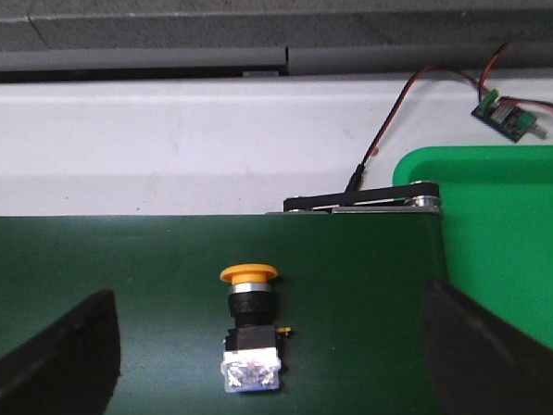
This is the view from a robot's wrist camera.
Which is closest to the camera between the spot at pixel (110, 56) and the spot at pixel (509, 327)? The nearer to the camera, of the spot at pixel (110, 56) and the spot at pixel (509, 327), is the spot at pixel (509, 327).
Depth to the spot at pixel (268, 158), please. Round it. The distance between the lens and the spot at pixel (268, 158) is 43 cm.
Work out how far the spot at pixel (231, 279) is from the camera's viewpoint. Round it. Seen from the camera, the spot at pixel (231, 279) lies at a depth of 31 cm.
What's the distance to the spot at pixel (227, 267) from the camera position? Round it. The photo places the spot at pixel (227, 267) at a depth of 32 cm.
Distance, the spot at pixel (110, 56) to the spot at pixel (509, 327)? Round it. The 3D distance between the spot at pixel (110, 56) and the spot at pixel (509, 327) comes to 46 cm.
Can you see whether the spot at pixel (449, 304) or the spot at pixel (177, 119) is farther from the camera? Comparing the spot at pixel (449, 304) with the spot at pixel (177, 119), the object at greater depth is the spot at pixel (177, 119).
